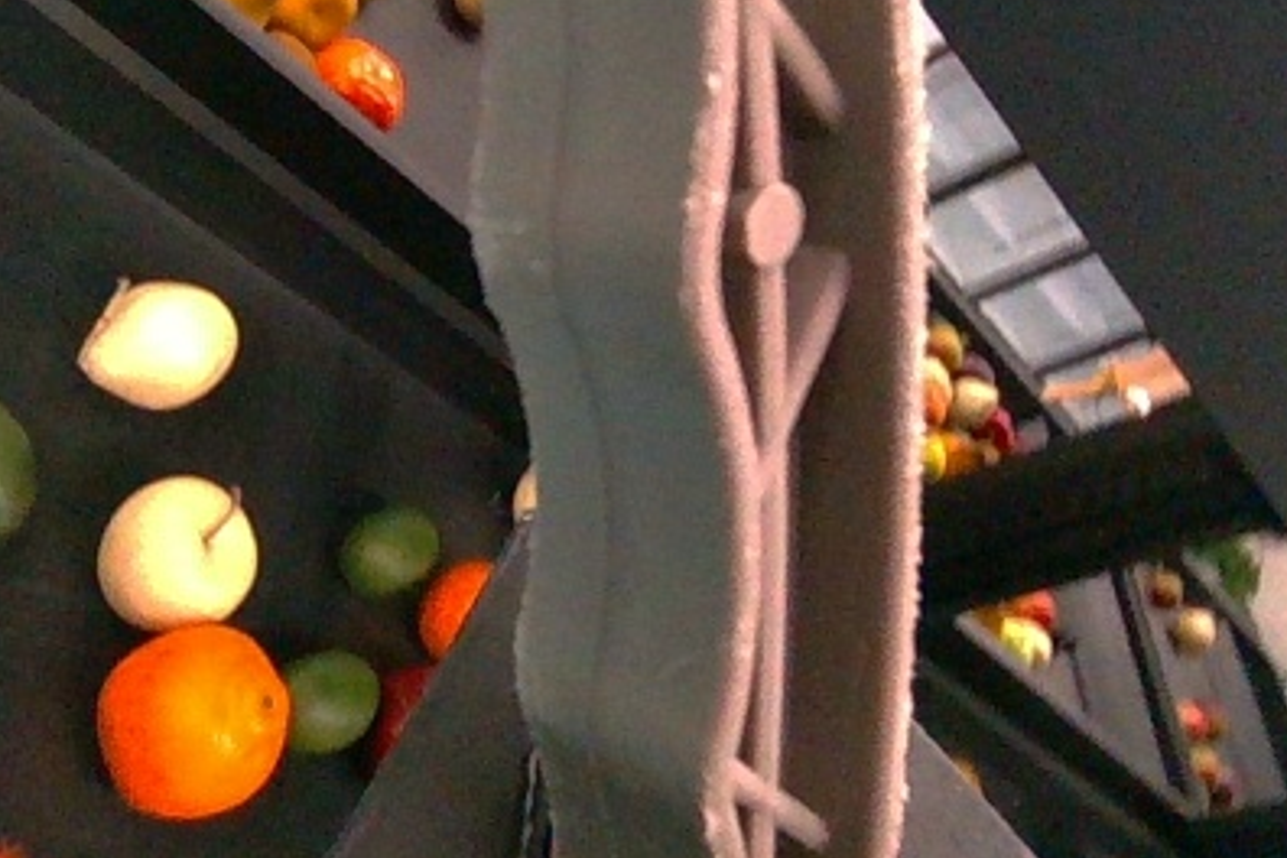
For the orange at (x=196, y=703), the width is 0.090 m.
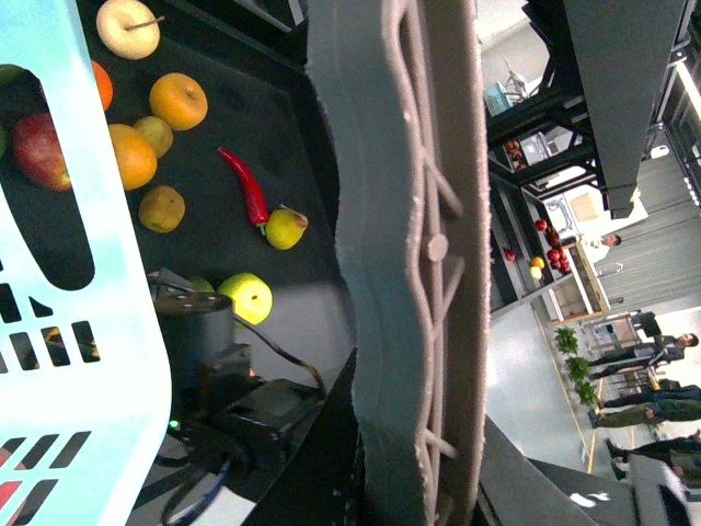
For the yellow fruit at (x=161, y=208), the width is 0.052 m.
